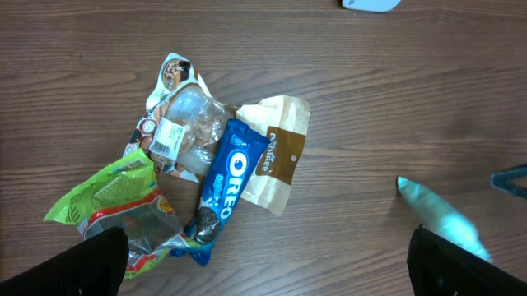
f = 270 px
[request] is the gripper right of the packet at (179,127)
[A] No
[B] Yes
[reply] B
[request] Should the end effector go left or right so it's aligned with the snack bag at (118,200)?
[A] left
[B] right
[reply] A
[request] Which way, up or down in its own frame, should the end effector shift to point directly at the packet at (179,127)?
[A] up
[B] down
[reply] B
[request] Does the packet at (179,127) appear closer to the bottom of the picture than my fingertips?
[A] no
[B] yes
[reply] A
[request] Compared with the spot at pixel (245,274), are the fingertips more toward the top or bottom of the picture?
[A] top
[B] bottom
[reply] A
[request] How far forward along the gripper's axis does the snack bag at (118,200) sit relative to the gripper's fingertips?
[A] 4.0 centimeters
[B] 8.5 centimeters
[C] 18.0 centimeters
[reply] C
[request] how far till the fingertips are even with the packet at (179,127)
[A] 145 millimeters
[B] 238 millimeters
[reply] B
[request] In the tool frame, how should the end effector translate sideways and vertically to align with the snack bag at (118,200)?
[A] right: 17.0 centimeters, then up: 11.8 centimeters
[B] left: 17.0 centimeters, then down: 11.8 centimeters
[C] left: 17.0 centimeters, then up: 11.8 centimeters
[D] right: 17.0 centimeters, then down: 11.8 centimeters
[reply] B
